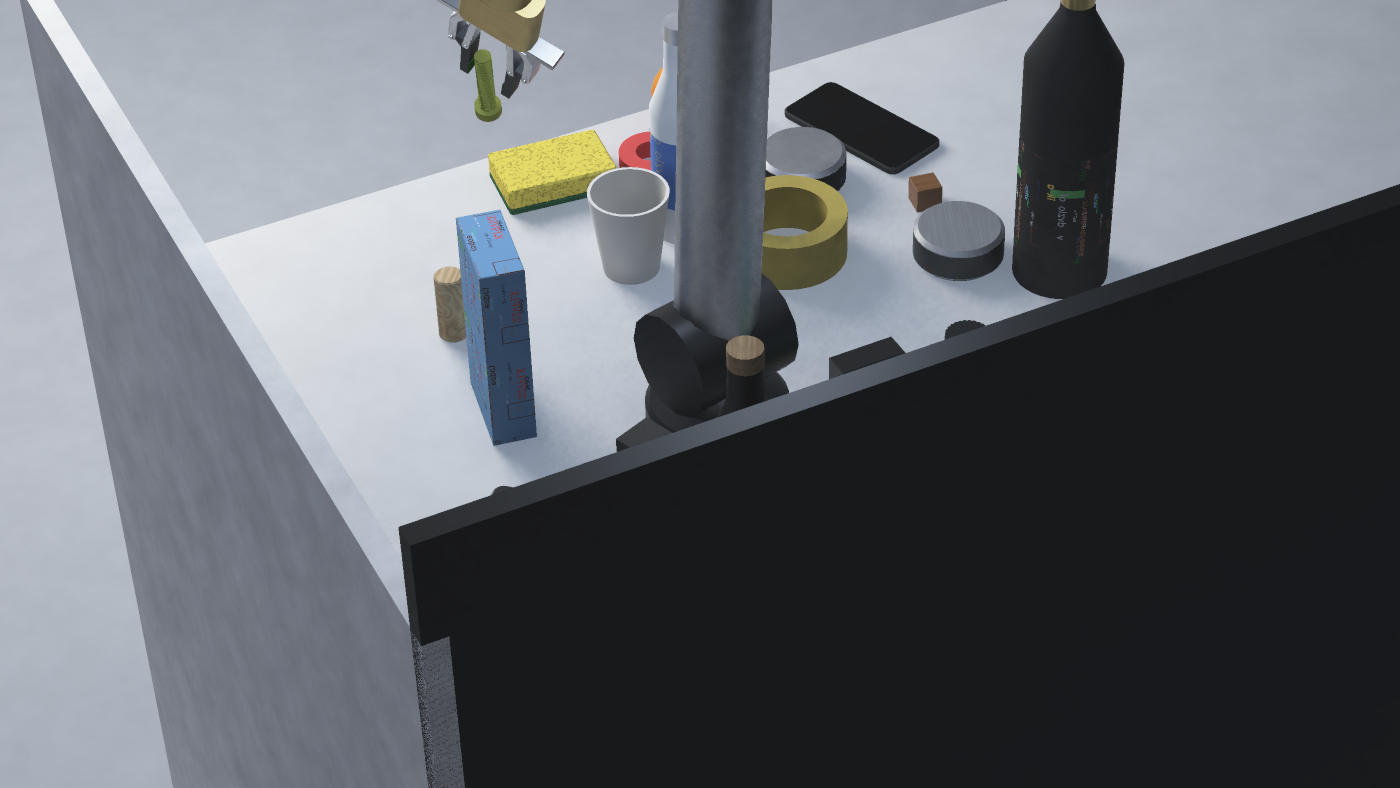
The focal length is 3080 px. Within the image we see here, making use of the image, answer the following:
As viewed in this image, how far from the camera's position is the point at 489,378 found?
2633 millimetres

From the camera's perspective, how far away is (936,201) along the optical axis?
292.5 centimetres

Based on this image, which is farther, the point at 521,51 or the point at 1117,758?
the point at 521,51

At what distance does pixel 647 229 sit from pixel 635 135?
22.0 cm

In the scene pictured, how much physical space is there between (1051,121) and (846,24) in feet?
5.773

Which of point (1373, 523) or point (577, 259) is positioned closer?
point (1373, 523)

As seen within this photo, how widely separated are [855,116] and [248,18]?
5.500 ft

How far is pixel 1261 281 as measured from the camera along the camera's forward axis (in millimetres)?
2216

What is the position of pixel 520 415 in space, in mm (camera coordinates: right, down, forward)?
(-156, 19, 2669)

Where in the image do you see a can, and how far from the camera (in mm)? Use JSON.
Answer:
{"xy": [958, 240], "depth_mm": 2835}

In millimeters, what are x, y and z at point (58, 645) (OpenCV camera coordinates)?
(-730, 286, 3500)

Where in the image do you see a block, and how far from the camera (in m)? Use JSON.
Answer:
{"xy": [924, 191], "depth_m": 2.913}

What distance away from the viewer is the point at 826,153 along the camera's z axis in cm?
294.3

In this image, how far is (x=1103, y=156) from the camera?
2729mm

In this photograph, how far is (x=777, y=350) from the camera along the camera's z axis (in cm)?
261.9

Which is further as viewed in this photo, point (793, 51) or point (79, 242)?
point (793, 51)

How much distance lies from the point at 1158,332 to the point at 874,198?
77.8cm

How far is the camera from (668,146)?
2825 mm

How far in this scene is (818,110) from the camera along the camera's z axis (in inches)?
119.84
